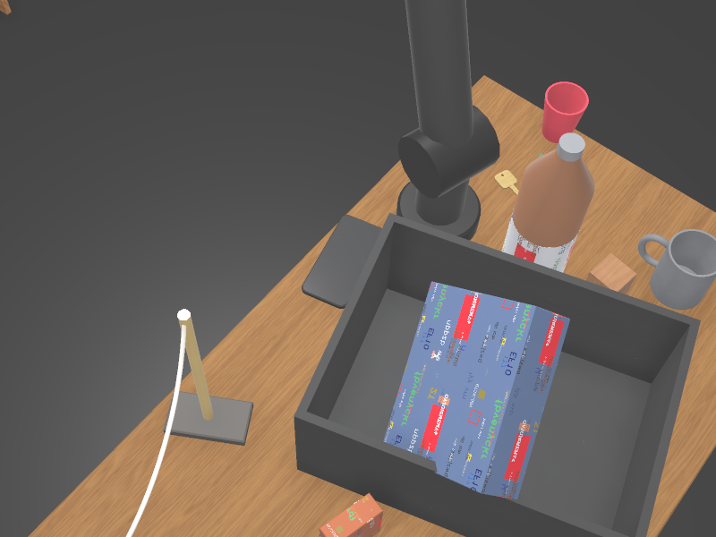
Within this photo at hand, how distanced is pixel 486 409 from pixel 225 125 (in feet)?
4.840

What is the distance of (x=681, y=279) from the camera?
4.448ft

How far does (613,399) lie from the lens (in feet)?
4.386

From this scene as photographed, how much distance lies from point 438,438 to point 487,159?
0.403m

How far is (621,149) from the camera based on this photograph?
239.1 cm

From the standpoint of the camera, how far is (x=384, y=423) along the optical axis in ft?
4.296

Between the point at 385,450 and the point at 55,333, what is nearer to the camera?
the point at 385,450

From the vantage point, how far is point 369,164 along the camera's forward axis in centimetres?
234.5

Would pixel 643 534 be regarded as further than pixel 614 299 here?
No

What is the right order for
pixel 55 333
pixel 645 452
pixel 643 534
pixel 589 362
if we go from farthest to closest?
pixel 55 333 → pixel 589 362 → pixel 645 452 → pixel 643 534

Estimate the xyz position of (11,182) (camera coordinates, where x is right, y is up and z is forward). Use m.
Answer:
(-0.785, 0.196, 2.289)

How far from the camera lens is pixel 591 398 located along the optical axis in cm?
133.7

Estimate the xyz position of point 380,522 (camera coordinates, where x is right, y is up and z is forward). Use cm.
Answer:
(2.7, -30.3, 120.5)

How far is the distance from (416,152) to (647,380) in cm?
43.3

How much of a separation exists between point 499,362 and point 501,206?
1.531 ft

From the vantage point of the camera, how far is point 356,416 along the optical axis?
4.309ft

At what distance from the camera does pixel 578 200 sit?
3.960 feet

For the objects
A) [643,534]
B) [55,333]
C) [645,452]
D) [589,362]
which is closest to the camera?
[643,534]

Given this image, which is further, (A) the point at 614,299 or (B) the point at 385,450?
(A) the point at 614,299

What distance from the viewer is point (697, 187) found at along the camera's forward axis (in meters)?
2.339

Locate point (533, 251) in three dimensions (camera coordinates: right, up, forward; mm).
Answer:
(225, 21, 1292)

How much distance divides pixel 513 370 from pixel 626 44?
1.731 m

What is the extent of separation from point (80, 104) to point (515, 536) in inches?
65.29
